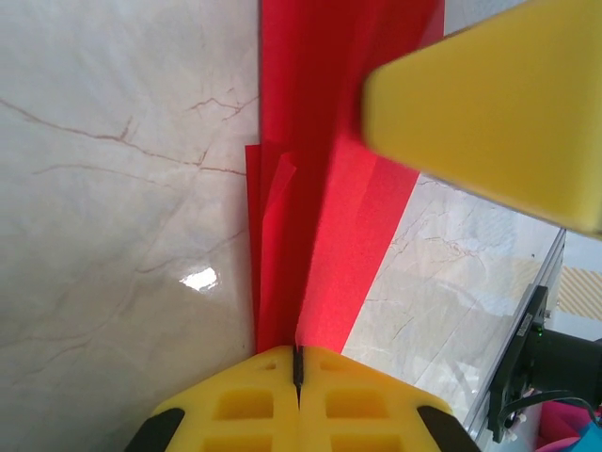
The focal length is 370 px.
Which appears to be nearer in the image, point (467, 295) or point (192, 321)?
point (192, 321)

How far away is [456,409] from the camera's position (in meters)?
0.240

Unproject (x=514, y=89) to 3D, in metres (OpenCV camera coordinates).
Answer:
(0.032, -0.020, 0.053)

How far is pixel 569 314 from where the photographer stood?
640 millimetres

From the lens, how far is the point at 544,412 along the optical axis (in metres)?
0.676

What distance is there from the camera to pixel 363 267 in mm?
119

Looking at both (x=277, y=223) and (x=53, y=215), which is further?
(x=277, y=223)

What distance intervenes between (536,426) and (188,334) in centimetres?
80.3

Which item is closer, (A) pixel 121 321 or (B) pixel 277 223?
(A) pixel 121 321

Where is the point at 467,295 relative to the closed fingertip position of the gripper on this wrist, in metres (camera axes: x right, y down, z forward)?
(0.100, 0.005, 0.123)

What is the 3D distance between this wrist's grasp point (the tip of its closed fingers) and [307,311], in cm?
1.4

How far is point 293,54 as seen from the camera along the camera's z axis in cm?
7.7

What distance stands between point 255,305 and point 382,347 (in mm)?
75

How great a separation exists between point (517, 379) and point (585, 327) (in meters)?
0.398

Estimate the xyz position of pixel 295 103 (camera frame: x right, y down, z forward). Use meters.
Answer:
(0.000, -0.027, 0.079)

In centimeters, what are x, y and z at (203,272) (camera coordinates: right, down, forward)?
(-1.8, 0.9, 7.3)

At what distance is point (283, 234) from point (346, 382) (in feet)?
0.110

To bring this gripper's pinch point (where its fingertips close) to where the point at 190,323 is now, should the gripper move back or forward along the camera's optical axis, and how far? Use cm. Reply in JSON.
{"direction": "back", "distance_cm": 2.0}

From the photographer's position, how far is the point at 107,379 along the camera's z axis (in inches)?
2.42

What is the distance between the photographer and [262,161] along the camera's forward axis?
78 mm

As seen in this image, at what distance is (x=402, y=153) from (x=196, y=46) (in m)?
0.041

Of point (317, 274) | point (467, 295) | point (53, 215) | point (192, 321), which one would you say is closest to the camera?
point (53, 215)

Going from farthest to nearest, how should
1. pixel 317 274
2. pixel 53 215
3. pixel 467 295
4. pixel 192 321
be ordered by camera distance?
pixel 467 295 → pixel 317 274 → pixel 192 321 → pixel 53 215

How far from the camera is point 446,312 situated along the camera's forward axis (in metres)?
0.191

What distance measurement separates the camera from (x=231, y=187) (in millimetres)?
75

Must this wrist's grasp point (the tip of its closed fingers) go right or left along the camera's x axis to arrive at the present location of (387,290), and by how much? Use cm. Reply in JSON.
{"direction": "right", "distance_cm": 3.3}

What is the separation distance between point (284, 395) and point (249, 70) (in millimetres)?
63
